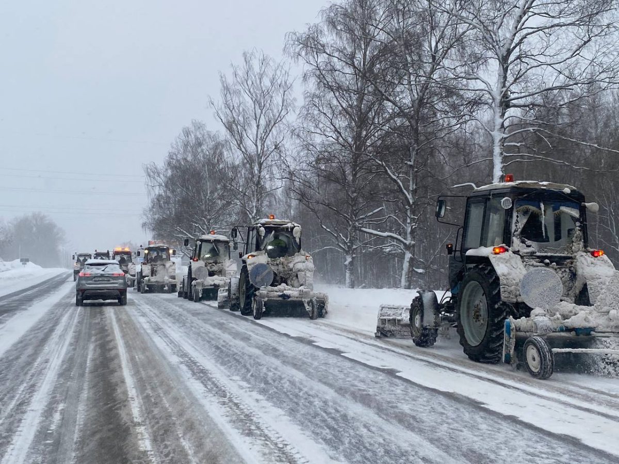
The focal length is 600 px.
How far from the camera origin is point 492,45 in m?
15.9

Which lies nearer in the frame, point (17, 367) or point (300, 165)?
point (17, 367)

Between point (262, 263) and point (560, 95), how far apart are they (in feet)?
33.2

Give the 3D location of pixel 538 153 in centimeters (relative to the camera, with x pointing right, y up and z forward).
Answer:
(708, 242, 1853)

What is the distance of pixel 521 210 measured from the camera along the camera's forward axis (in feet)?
25.2

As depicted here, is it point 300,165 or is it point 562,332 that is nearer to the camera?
point 562,332

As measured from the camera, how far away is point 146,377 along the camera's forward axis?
689cm

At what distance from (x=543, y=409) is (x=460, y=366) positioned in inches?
85.6

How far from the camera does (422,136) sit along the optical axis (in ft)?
72.1

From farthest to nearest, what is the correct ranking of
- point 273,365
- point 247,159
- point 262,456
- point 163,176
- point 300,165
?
point 163,176 > point 247,159 > point 300,165 > point 273,365 > point 262,456

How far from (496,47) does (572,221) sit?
9.61 meters

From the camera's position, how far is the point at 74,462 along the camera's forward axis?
13.4ft

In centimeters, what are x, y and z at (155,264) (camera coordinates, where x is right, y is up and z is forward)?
(-715, -152, 2769)

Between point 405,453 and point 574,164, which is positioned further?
point 574,164

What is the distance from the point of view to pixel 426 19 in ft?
56.1

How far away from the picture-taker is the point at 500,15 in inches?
627

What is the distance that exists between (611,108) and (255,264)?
2770 centimetres

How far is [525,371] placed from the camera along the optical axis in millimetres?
6934

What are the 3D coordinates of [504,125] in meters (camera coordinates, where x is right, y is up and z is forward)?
(5.30, 2.90, 16.23)

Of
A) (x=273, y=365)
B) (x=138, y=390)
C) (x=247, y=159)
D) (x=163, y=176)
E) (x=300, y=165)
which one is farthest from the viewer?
(x=163, y=176)

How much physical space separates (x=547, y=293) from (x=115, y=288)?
14.5m

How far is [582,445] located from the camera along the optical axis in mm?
4230

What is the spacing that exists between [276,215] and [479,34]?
39.5 m
